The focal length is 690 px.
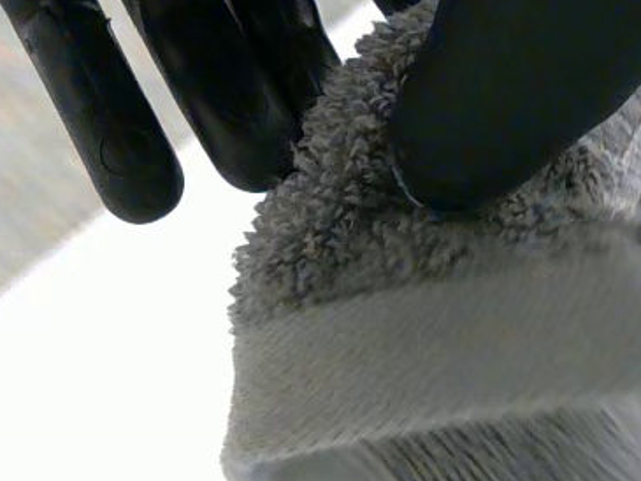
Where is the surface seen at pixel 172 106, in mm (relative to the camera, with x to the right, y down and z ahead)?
(-156, -143, 727)

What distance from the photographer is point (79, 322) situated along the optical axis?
0.595 metres

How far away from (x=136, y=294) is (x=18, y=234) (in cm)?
20.7

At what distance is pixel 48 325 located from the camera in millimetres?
620

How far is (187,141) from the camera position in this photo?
747 millimetres

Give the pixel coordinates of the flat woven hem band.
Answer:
[510, 344]

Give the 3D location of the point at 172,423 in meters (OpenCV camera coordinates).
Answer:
(-0.092, 0.115, 0.442)

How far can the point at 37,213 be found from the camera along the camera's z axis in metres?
0.709

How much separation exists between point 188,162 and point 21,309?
21.6cm

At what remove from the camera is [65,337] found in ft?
1.929

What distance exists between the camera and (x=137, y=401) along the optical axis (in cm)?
47.5

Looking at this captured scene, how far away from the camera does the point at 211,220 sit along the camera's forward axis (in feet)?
1.984

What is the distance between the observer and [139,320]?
1.798ft
